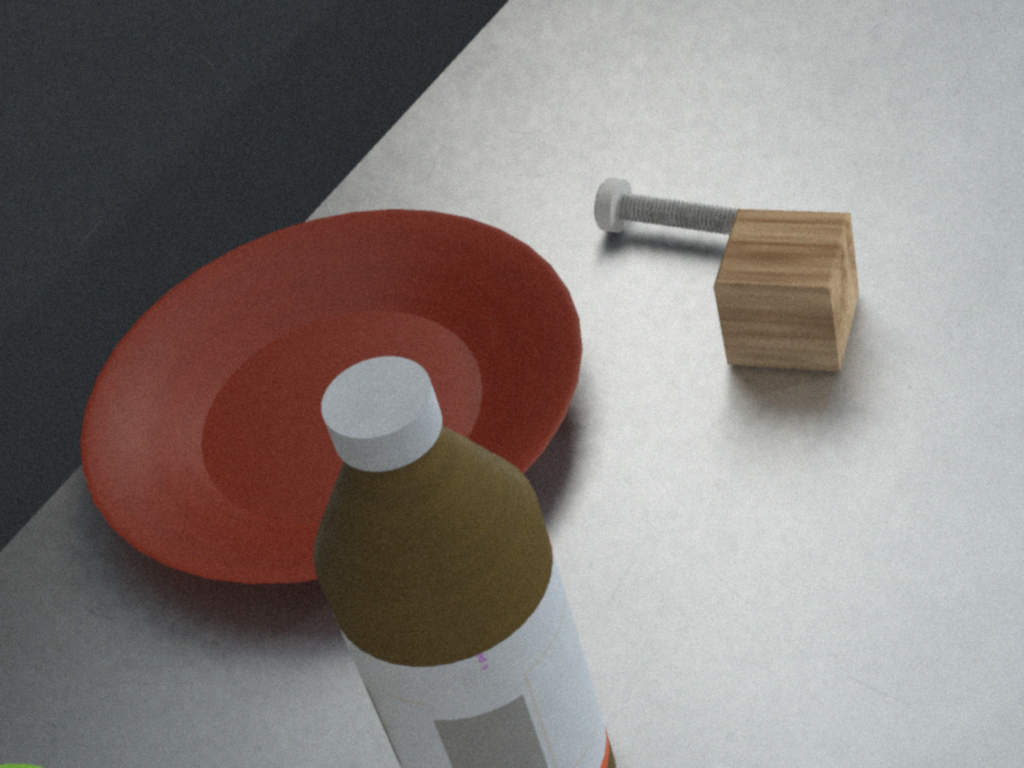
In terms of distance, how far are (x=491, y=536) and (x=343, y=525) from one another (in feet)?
0.134

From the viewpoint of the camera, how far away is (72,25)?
968 millimetres

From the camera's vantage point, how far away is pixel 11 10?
3.059 feet

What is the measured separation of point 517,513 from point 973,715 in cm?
18.4

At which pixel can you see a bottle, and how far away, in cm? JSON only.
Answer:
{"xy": [449, 587], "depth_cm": 52.2}

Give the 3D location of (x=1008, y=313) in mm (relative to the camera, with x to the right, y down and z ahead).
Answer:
(192, -27, 741)

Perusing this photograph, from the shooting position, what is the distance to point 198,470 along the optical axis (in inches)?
30.13

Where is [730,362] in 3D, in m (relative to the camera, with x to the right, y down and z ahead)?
(0.085, -0.008, 0.750)

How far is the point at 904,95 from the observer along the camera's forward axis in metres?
0.847

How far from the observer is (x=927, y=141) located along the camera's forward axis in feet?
2.697

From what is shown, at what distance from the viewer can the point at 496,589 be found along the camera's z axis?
527 mm

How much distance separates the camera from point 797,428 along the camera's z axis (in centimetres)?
72.2

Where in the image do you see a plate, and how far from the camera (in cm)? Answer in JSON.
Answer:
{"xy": [262, 359], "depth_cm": 80.6}

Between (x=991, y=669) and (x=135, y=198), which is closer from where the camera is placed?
(x=991, y=669)

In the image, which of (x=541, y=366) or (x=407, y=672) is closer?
(x=407, y=672)

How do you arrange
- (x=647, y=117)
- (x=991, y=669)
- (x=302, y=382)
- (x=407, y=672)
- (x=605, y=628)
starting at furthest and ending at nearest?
(x=647, y=117), (x=302, y=382), (x=605, y=628), (x=991, y=669), (x=407, y=672)

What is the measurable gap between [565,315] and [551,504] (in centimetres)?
8.2

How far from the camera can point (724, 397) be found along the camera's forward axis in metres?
0.741

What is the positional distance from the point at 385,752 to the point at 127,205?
46.8cm
